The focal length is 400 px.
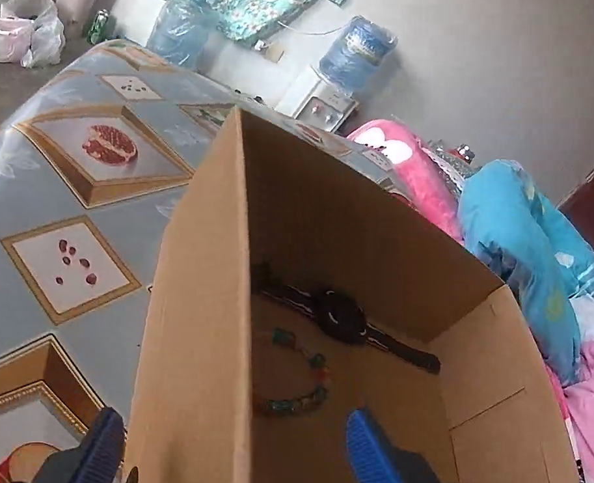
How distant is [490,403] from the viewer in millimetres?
310

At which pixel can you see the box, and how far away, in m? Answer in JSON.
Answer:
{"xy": [192, 335], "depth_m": 0.142}

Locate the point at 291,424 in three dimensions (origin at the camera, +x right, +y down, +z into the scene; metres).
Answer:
(-0.001, 0.113, 0.231)

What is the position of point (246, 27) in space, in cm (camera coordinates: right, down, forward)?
(-20.7, -109.8, 181.9)

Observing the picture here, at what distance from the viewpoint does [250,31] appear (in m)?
1.832

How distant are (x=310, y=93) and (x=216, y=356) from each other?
2009mm

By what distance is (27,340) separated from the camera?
0.164 meters

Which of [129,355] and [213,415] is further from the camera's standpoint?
[129,355]

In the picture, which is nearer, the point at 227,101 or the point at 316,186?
the point at 316,186

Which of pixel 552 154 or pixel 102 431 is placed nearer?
pixel 102 431

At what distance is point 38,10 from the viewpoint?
3.998 feet

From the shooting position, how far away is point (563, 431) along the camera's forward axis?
24.2 cm

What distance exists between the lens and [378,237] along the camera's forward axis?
30.6cm

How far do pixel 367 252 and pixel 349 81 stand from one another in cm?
182.6

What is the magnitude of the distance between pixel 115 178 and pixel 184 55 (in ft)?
5.601

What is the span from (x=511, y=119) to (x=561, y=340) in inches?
81.48

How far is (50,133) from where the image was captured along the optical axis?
281mm

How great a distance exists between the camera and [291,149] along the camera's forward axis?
9.98 inches
